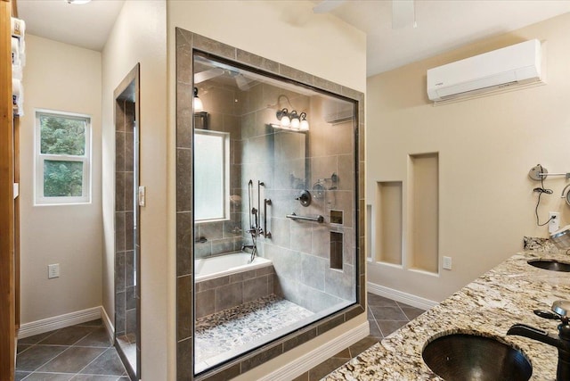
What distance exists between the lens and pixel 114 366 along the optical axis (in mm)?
2188

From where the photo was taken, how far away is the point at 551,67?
7.89ft

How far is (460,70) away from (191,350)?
10.6ft

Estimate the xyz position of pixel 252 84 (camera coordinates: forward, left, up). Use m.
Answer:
(2.42, 0.28, 0.91)

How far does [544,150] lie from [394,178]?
1347 millimetres

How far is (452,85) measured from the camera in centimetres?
280

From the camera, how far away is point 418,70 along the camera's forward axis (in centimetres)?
321

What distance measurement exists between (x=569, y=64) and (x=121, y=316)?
4277mm

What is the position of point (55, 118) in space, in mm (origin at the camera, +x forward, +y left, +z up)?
(2777, 2250, 708)

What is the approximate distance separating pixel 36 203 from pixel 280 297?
8.34 feet

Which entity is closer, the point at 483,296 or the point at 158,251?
the point at 483,296

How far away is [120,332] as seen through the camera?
2.42 metres

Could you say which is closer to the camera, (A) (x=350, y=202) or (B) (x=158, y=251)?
(B) (x=158, y=251)

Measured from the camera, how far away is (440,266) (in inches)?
121

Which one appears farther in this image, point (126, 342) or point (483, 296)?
point (126, 342)

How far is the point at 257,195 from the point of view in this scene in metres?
3.22

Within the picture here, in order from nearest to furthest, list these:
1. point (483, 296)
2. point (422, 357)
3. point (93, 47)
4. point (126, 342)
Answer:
1. point (422, 357)
2. point (483, 296)
3. point (126, 342)
4. point (93, 47)

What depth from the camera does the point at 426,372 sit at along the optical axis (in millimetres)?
743

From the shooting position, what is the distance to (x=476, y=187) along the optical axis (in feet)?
9.27

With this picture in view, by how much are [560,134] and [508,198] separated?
644 mm

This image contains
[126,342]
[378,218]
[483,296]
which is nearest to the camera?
[483,296]

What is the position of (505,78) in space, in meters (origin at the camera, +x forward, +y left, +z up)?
(2.51, -1.95, 0.99)

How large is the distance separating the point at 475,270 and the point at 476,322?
2217 mm
